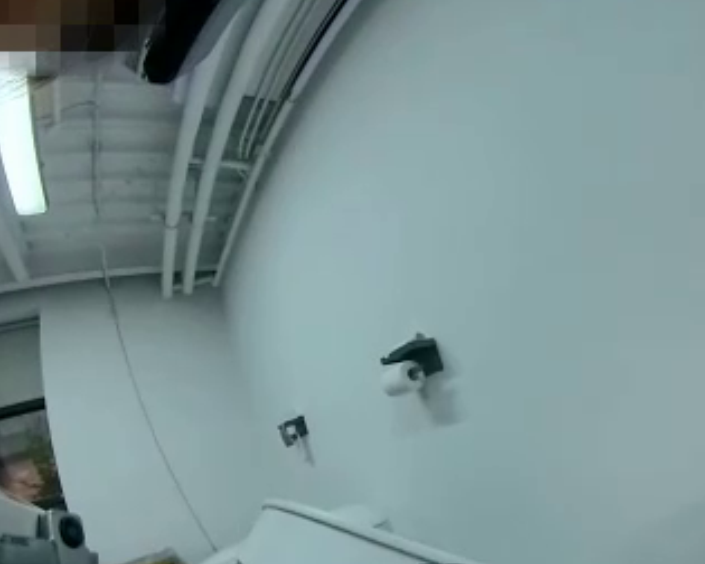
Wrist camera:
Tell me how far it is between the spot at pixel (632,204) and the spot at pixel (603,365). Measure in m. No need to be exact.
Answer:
Estimated: 0.34 meters.
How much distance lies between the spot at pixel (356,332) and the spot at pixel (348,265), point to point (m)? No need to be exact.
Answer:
Best guess: 0.27 meters.
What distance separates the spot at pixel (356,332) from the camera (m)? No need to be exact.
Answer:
Estimated at 1.32 meters.
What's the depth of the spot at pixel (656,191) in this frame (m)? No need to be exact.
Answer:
Estimated at 0.50 meters.
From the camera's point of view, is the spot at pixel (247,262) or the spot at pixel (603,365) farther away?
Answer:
The spot at pixel (247,262), by depth.
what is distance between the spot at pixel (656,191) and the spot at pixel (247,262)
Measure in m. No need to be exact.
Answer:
The distance is about 2.34 meters.
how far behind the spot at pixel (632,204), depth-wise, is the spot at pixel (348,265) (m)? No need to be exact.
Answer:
Close to 0.84 meters.
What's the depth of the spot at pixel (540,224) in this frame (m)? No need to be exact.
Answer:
0.71 meters, roughly.
